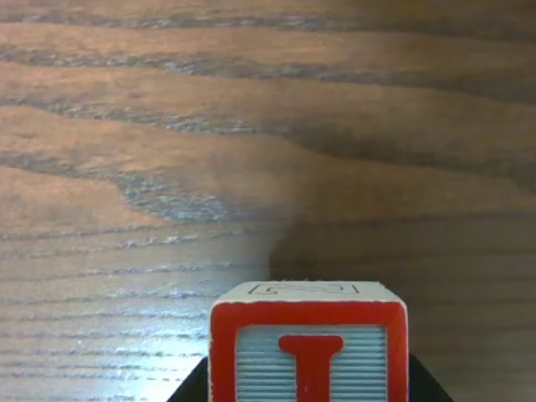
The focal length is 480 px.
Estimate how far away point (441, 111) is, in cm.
10.8
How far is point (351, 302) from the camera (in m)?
0.07
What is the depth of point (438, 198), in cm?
10.9
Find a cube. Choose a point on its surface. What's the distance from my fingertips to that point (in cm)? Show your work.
Where the fingertips would meet: at (299, 394), depth ≈ 9.5 cm
Cube: at (309, 346), depth ≈ 7.1 cm
Forward = object depth - fingertip depth = 7.1 - 9.5 = -2.4 cm
Right of the fingertips ≈ 0.2 cm
Down from the fingertips ≈ -1.6 cm
Straight-line distance = sqrt(forward^2 + right^2 + down^2) = sqrt((-2.4)^2 + 0.2^2 + (-1.6)^2) = 2.9 cm
